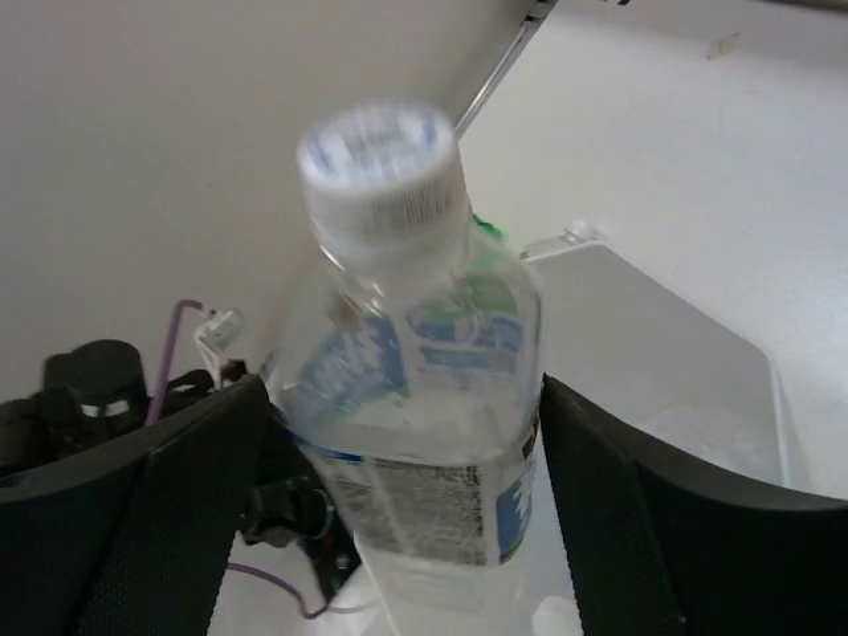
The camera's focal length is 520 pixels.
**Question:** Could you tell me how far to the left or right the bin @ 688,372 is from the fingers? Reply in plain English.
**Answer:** Measured sideways from the fingers, the position of the bin @ 688,372 is 11.3 centimetres right.

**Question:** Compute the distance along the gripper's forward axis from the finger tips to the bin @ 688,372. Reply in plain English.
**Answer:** Along where the gripper points, the separation between its tips and the bin @ 688,372 is 3.6 centimetres.

